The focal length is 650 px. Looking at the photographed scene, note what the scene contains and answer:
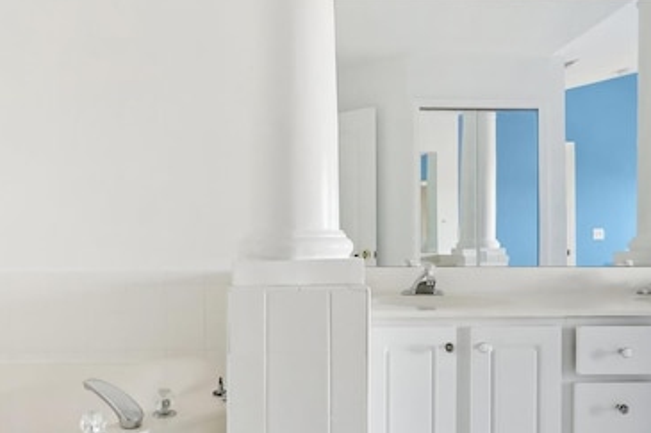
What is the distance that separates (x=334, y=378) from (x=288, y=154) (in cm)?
57

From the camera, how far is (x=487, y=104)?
250 cm

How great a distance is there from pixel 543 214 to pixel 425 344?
3.10 feet

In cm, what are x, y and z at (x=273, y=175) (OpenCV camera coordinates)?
(-13, -10, 165)

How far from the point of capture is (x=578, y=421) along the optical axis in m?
1.85

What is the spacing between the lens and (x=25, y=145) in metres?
2.37

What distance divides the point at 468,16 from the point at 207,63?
1014 mm

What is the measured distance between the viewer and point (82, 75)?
2.40 metres

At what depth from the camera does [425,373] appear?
182 cm

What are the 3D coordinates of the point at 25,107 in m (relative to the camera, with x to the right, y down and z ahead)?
(-1.13, -0.41, 2.38)

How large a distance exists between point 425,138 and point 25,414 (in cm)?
169

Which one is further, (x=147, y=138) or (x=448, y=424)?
(x=147, y=138)

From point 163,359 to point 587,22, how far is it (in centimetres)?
206

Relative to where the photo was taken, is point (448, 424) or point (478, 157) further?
point (478, 157)

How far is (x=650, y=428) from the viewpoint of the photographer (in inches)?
73.3

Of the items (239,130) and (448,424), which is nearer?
(448,424)

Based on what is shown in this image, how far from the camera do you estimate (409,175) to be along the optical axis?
97.7 inches

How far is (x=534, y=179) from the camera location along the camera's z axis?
251cm

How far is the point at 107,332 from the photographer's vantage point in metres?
2.35

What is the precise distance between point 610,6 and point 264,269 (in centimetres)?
192

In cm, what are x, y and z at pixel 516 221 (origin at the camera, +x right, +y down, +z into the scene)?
(72, 2, 251)
